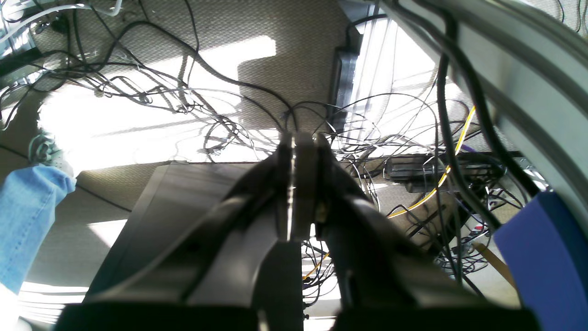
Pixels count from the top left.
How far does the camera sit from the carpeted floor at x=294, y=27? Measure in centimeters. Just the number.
55.1

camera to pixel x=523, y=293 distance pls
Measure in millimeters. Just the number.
143

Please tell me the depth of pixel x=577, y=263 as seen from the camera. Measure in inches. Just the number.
4.8

